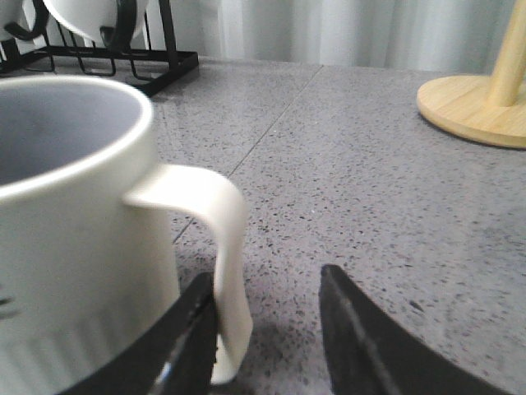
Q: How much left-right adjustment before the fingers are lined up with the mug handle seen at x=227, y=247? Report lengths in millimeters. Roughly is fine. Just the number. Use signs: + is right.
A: -11
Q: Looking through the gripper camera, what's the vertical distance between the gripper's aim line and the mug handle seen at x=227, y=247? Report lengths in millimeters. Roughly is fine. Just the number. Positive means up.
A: +23
